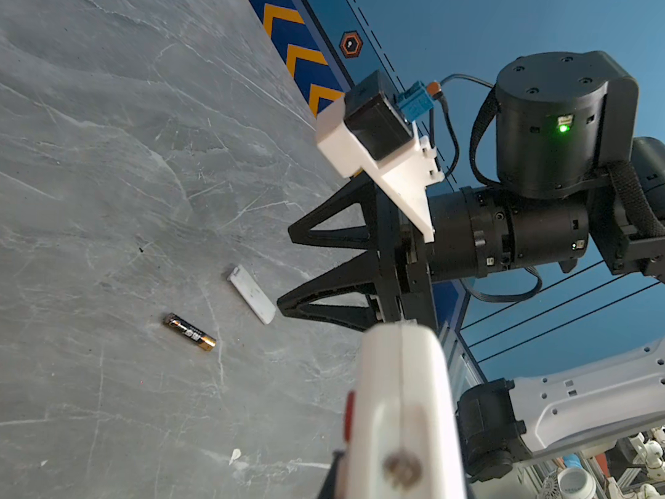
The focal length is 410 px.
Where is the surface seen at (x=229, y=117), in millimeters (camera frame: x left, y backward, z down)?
(125, -547, -157)

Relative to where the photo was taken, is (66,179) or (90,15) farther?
(90,15)

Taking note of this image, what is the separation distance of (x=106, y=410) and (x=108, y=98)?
26.3 cm

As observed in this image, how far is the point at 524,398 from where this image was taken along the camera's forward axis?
441 millimetres

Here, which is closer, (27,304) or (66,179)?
(27,304)

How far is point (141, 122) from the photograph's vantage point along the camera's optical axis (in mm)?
431

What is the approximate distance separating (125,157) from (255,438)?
257 mm

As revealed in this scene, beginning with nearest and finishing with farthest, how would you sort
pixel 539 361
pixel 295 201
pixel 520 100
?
pixel 520 100
pixel 295 201
pixel 539 361

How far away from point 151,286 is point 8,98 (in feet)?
0.534

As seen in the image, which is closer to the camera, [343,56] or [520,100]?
[520,100]

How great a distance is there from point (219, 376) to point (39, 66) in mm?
279

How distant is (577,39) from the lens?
59.3 centimetres

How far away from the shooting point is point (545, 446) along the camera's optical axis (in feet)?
1.400

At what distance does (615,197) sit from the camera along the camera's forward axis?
0.748 ft

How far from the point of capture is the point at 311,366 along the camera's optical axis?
459 mm

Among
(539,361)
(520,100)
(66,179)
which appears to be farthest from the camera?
(539,361)

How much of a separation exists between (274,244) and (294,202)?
0.094m

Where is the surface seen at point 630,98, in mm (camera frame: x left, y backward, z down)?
(-157, -195, -75)

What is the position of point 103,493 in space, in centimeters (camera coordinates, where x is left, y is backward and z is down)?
(13.4, -27.7, 13.7)

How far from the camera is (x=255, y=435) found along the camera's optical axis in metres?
0.371

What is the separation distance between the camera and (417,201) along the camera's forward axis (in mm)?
243

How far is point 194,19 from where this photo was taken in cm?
58.7

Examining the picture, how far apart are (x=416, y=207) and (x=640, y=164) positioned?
156mm
